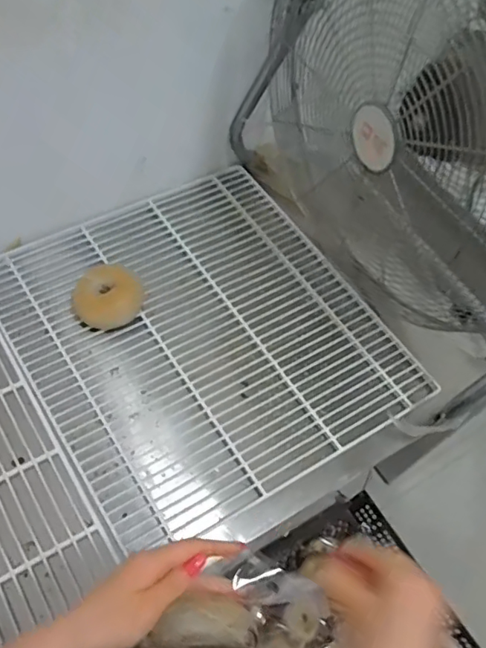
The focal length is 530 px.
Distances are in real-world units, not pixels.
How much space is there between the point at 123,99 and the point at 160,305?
0.306 metres

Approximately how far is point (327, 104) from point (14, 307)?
1.893 ft

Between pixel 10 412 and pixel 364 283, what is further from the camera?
pixel 364 283

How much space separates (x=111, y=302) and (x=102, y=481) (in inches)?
10.81

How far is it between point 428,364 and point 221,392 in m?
0.363

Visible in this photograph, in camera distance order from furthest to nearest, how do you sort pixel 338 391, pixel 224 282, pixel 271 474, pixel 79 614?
pixel 224 282, pixel 338 391, pixel 271 474, pixel 79 614

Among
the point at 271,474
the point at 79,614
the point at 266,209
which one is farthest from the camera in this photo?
the point at 266,209

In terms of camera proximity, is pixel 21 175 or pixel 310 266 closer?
pixel 21 175

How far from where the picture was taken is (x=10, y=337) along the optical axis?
0.772m

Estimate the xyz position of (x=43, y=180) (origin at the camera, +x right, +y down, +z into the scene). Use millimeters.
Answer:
(-319, -223, 847)

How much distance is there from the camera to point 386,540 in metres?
1.366

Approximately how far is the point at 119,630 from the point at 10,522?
382 millimetres

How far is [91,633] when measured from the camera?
0.313 m

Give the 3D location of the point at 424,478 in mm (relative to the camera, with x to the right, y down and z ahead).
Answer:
(547, 479, 1610)

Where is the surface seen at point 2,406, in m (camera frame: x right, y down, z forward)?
(-0.344, 0.119, 0.715)

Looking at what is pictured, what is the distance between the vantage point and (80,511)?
641mm

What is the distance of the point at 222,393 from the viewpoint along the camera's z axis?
0.773 meters

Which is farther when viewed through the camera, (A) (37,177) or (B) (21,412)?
(A) (37,177)

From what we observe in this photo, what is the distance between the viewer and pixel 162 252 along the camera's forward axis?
2.962 feet

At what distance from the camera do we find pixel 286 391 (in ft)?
2.593

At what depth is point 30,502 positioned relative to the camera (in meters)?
0.646

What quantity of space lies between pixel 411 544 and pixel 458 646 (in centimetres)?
42.4

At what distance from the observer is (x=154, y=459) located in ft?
2.319
